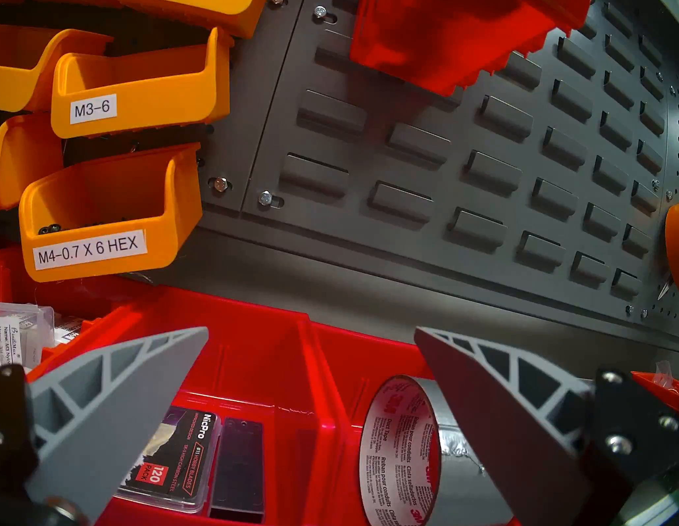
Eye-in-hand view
Of the spot at pixel (477, 224) and the spot at pixel (458, 53), nearest the camera position is the spot at pixel (458, 53).
The camera's distance to the spot at pixel (168, 19) comes out to 19.1 cm.
Measured from the camera, the spot at pixel (486, 189) is 27.2 cm away.
From the lens, the spot at pixel (40, 295) is about 16.9 cm away.
The range from the camera to the spot at pixel (142, 6) is 14.4 cm.
Measured from the camera, the spot at pixel (37, 387) is 5.6 cm away.
